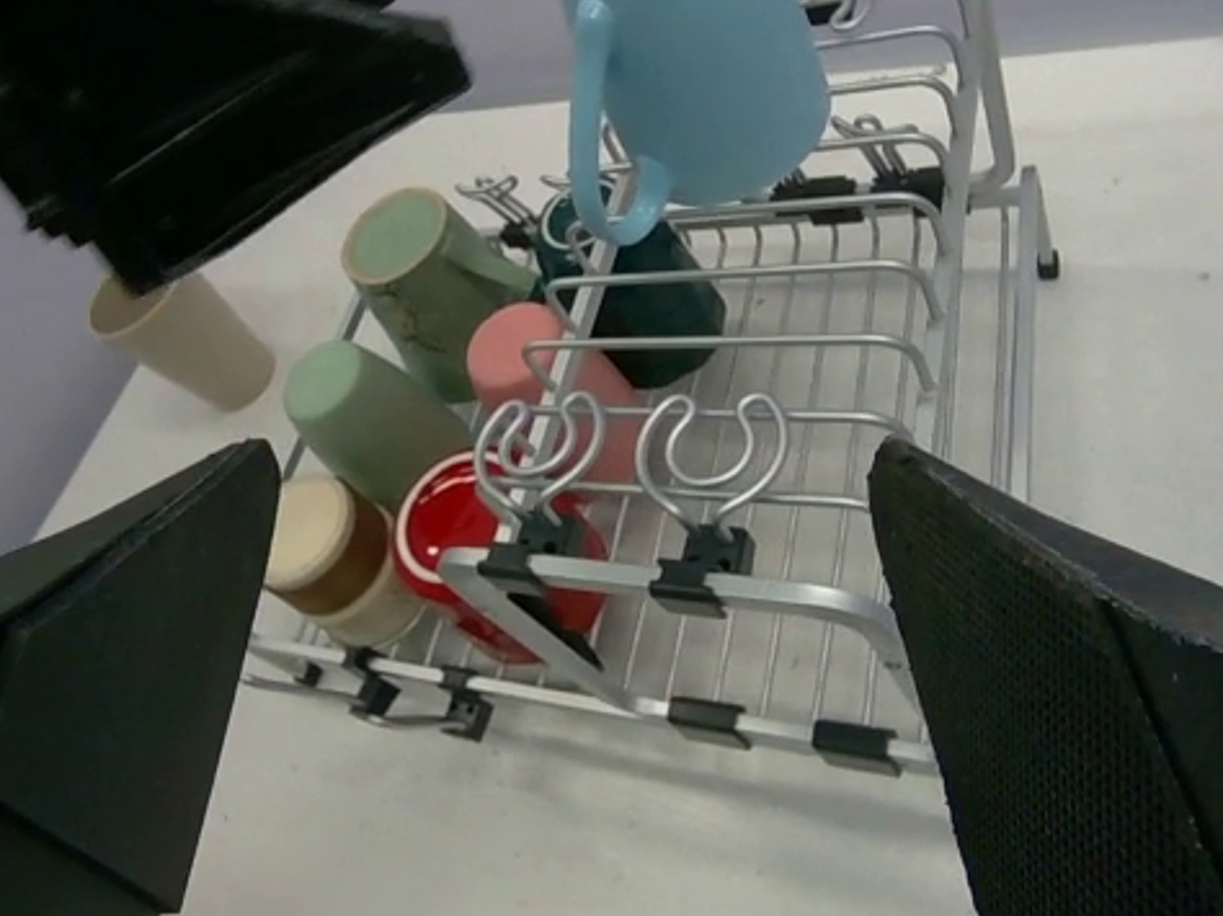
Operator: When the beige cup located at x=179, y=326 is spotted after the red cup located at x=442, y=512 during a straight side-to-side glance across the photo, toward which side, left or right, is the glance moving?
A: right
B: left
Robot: B: left
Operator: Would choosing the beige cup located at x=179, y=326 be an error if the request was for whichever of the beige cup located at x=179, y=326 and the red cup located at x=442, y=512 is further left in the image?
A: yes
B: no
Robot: B: no
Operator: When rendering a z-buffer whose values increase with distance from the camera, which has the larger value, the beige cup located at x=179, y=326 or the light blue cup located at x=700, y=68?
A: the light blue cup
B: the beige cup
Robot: B: the beige cup
